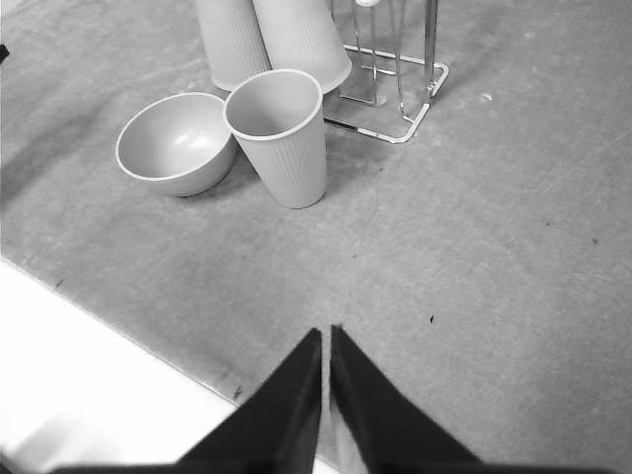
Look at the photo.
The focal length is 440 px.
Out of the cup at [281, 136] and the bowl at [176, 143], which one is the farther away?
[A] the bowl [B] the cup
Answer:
A
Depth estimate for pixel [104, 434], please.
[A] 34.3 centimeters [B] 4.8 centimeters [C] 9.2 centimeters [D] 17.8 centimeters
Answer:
A
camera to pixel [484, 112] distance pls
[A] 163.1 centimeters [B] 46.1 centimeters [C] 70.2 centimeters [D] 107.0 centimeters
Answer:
B
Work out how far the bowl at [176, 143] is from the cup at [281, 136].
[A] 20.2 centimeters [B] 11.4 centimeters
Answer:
A
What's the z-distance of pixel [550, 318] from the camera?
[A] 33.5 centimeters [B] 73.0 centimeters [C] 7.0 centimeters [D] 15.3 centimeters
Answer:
A
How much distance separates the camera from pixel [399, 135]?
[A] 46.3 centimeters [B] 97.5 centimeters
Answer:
A
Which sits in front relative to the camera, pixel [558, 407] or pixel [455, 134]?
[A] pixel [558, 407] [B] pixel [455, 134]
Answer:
A
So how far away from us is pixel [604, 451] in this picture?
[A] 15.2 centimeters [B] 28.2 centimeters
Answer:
B
